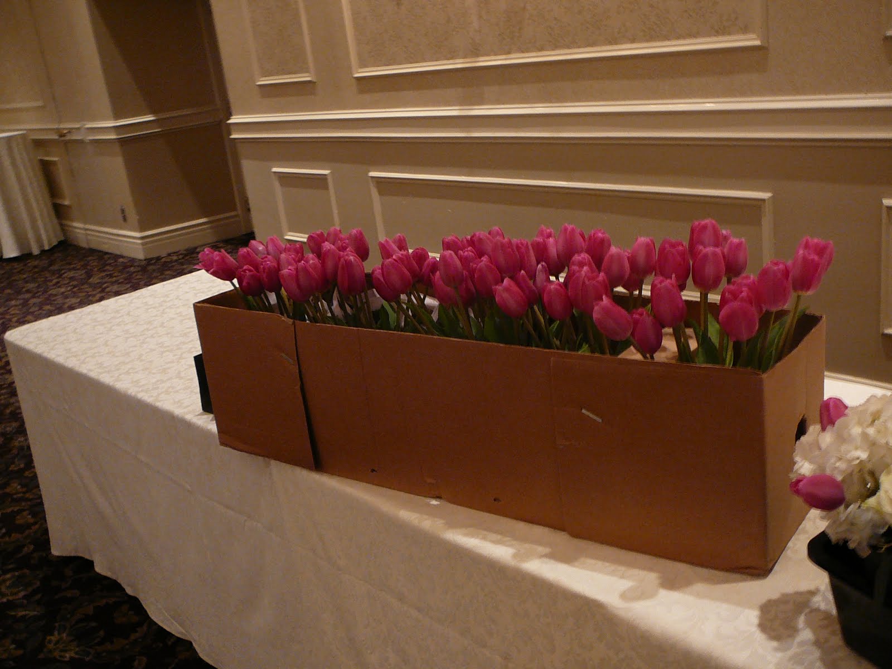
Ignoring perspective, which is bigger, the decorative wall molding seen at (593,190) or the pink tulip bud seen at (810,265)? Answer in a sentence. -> When sizing up the decorative wall molding seen at (593,190) and the pink tulip bud seen at (810,265), the larger one is the decorative wall molding.
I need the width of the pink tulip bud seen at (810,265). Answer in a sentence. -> The estimated width of the pink tulip bud seen at (810,265) is 0.04 metres.
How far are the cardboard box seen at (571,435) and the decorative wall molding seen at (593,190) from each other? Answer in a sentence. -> The 3D distance between the cardboard box seen at (571,435) and the decorative wall molding seen at (593,190) comes to 2.85 metres.
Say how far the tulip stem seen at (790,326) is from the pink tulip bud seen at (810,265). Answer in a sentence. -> A straight line from the tulip stem seen at (790,326) to the pink tulip bud seen at (810,265) would be 0.08 metres long.
